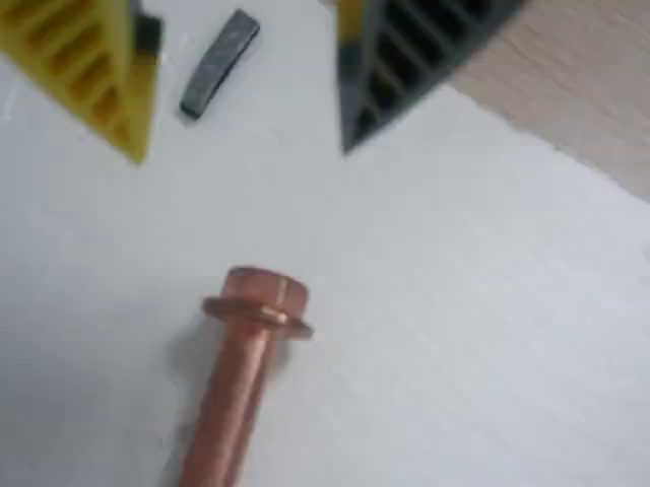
sensor-to-point at 647,288 distance (inches) ... 7.3
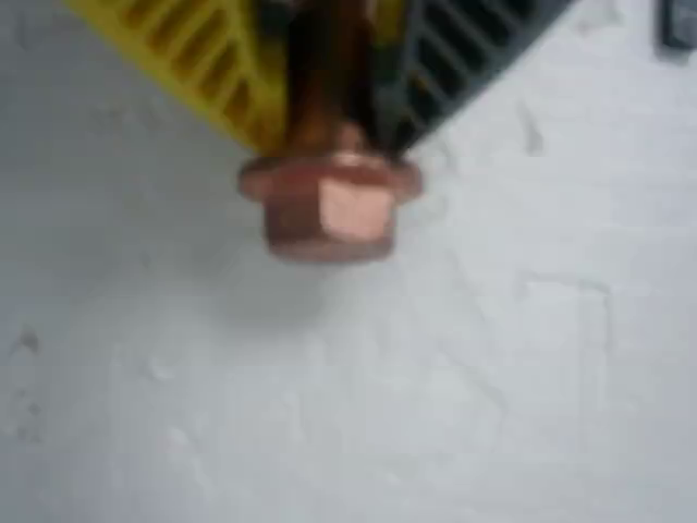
sensor-to-point at 72,385 distance (inches) ... 4.9
